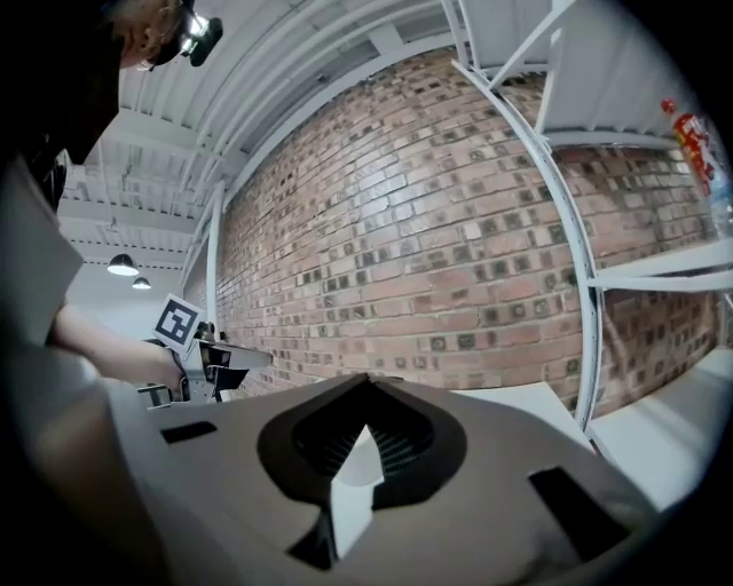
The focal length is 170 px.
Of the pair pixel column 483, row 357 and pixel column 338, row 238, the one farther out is pixel column 338, row 238.
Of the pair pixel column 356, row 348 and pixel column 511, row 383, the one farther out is pixel column 356, row 348.
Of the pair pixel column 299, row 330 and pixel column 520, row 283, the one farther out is pixel column 299, row 330.
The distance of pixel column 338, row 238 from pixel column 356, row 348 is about 435 millimetres.
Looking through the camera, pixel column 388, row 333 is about 557 millimetres away.
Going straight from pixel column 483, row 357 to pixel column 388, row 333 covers 297 millimetres.
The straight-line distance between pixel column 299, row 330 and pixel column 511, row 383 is 842 millimetres.
